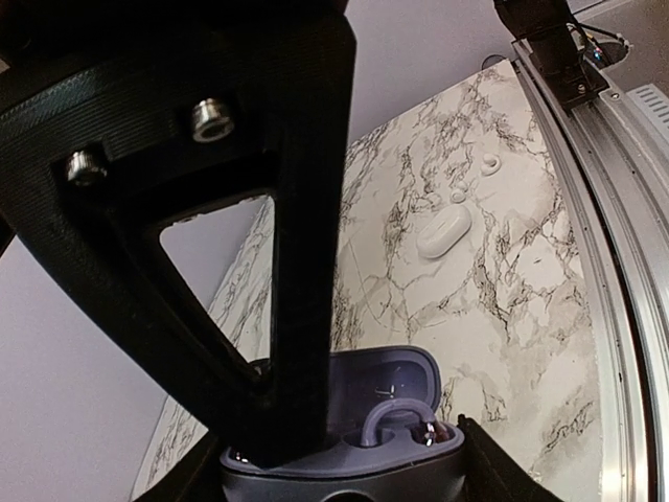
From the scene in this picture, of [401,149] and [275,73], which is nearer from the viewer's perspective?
[275,73]

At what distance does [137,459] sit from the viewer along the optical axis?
20.76 inches

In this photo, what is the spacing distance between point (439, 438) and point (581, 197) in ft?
0.932

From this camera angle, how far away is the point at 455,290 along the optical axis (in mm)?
312

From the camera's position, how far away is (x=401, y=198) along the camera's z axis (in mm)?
472

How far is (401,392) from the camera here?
101mm

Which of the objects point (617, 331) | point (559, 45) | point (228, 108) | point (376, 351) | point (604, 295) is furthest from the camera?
point (559, 45)

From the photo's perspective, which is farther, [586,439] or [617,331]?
[617,331]

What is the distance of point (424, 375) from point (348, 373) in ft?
0.076

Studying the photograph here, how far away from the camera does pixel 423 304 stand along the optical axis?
32.8cm

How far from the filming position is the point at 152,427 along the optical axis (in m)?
0.575

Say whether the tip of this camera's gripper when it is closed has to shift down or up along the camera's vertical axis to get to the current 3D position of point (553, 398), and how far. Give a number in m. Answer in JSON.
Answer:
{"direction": "down", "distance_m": 0.039}

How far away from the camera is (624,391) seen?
15.7 cm

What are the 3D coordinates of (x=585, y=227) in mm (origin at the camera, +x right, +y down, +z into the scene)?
(202, -26, 244)

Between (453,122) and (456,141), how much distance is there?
2.42 inches

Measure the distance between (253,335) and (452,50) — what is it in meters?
0.625

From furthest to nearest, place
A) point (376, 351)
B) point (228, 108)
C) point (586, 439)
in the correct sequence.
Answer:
point (586, 439), point (376, 351), point (228, 108)

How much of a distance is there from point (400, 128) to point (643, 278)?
1.711ft

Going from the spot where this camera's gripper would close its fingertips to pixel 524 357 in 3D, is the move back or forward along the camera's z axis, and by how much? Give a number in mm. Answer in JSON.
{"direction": "forward", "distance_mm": 132}

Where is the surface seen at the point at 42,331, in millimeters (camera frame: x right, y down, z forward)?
(-546, 133, 476)

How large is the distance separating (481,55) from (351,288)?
51.4 cm

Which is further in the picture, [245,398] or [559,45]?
[559,45]

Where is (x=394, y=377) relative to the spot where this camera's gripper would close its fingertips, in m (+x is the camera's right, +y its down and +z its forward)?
(0.015, -0.017, 0.010)

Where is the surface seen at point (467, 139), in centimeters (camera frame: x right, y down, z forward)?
(17.4, -16.3, 44.7)

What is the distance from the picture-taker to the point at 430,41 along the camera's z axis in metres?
0.575

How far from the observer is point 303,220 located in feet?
0.179

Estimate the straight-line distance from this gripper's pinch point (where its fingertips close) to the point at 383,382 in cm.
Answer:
2.2
